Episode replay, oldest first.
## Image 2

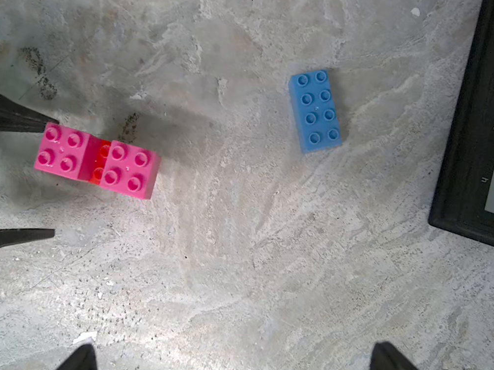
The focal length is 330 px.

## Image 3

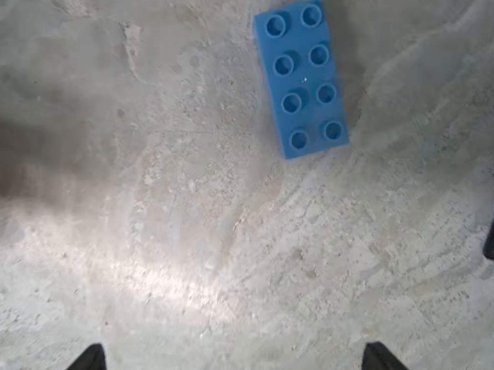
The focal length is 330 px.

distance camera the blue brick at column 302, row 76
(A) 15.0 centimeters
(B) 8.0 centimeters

A

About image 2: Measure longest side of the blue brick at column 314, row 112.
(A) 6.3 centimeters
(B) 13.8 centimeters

A

